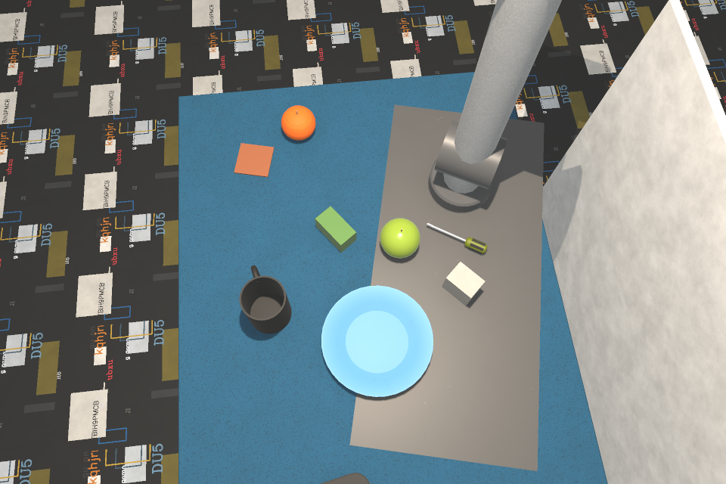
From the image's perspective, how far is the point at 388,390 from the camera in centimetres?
101.4

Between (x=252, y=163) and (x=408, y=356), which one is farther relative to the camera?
(x=252, y=163)

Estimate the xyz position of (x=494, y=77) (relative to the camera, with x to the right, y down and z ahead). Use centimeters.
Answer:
(18.3, -22.8, 81.1)

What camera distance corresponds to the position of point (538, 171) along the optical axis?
3.934 feet

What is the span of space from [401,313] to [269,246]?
28.4 cm

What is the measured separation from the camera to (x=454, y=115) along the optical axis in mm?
1245

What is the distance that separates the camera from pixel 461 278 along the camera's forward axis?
105.5 cm

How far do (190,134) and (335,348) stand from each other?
0.543 m

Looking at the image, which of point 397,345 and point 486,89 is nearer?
point 486,89

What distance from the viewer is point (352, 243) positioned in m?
1.131

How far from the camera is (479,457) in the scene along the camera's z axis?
99.5cm

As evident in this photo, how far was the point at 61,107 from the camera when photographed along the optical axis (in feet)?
7.442

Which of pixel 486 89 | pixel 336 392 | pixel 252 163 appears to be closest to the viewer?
pixel 486 89

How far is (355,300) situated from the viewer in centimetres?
107.6

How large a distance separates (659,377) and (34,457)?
1.788m

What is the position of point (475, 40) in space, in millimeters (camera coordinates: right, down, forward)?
(465, -835, 2426)

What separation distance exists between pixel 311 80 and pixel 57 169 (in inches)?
39.88
